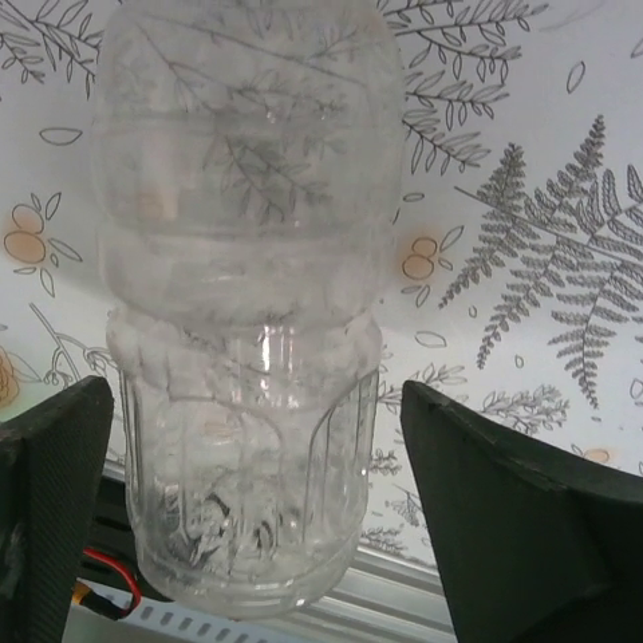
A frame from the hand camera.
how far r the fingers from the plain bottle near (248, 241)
0.042 meters from the fingertips.
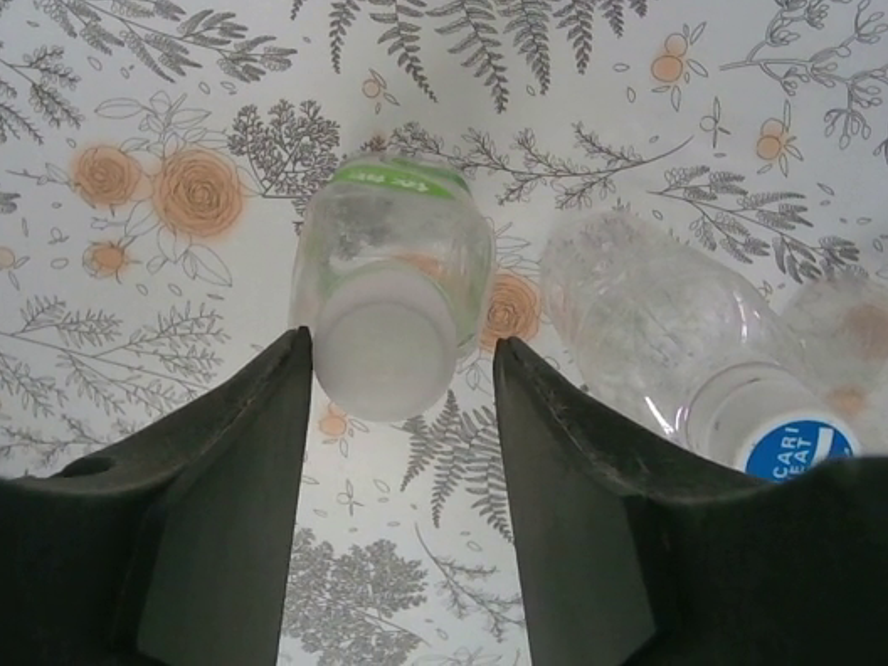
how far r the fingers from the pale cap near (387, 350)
0.011 meters from the fingertips.
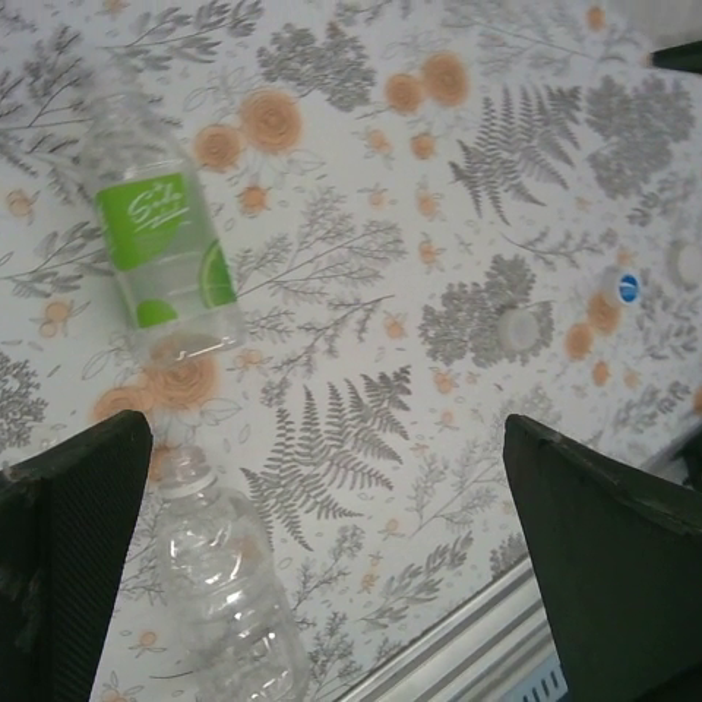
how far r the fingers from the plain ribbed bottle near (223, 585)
0.257 meters from the fingertips.
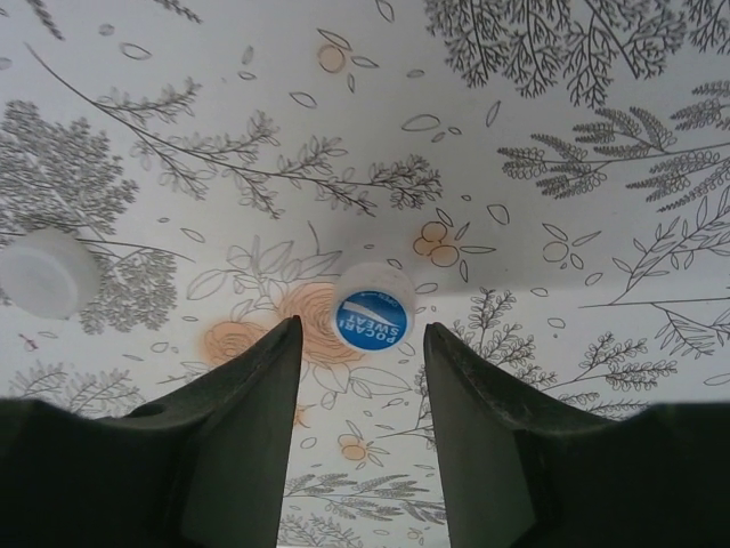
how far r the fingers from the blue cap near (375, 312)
0.008 meters from the fingertips.
